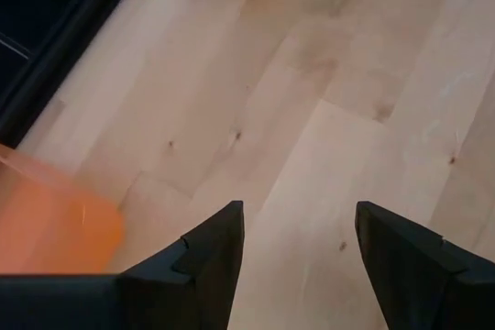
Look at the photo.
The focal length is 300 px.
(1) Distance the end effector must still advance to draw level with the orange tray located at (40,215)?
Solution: 0.100 metres
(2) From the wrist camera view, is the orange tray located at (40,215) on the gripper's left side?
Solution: yep
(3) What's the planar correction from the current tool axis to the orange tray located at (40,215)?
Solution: left 0.186 metres, then down 0.055 metres
